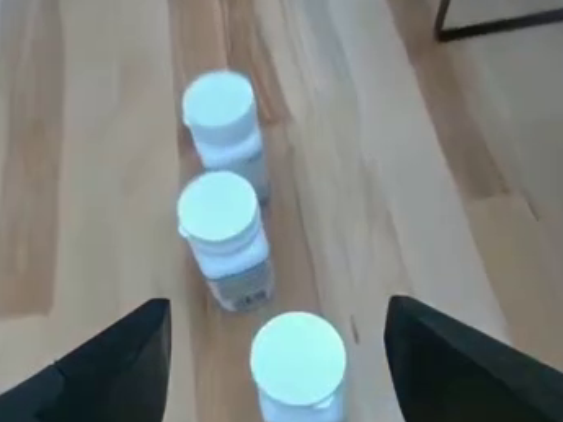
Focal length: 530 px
Tell me how wide the small white-capped bottle located at (219, 212) is.
1.4 in.
Find the distance between the small white-capped bottle located at (219, 212) and the camera.
10.1 in.
How far does the chunky white bottle located at (299, 347) lie from the point of view of this shot?
8.6 in.
Give an estimate of the distance between the small white-capped bottle located at (219, 212) and the chunky white bottle located at (299, 347).
3.0 in.
